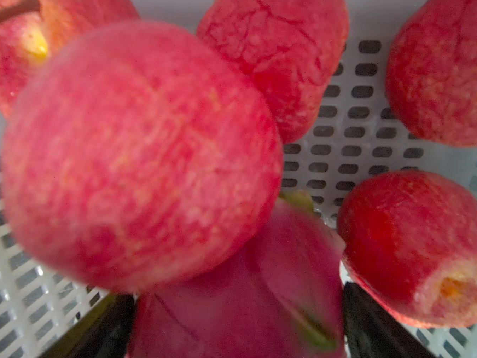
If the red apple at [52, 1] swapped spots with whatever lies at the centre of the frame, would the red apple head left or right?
Right.
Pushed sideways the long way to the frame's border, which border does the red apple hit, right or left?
Right.
